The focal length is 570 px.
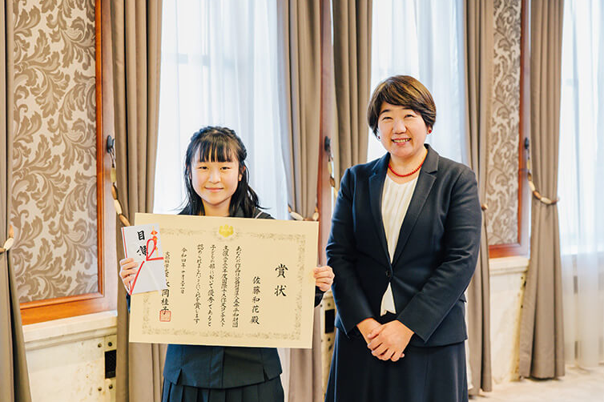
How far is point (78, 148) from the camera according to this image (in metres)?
2.32

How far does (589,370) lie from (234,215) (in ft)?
10.5

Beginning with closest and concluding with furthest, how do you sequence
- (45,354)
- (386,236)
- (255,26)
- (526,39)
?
(386,236) → (45,354) → (255,26) → (526,39)

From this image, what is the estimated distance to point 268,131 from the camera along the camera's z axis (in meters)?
2.75

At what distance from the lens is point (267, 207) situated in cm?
278

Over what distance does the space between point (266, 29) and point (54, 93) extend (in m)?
1.01

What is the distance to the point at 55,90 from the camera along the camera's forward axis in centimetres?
225

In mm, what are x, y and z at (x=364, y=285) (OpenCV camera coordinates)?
(201, 271, 1847)

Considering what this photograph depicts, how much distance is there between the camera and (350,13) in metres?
2.87

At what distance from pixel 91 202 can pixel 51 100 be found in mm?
436

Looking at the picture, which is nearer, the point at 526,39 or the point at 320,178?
the point at 320,178

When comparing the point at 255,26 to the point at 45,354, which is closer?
the point at 45,354

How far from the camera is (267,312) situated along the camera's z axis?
1.58 meters

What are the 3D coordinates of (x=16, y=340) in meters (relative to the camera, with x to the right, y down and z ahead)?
(-1.02, 0.50, 2.03)

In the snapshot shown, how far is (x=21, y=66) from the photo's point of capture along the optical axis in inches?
84.9

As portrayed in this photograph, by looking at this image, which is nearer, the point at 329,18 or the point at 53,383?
the point at 53,383

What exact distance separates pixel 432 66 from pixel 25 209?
7.32ft

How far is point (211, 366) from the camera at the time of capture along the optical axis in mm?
1540

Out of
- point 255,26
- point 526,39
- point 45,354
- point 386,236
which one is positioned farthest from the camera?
point 526,39

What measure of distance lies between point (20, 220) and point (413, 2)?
2305 millimetres

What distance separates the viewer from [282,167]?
2774mm

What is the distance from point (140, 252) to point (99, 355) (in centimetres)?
103

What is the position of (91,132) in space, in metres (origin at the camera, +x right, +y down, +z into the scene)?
(-0.87, -0.28, 2.36)
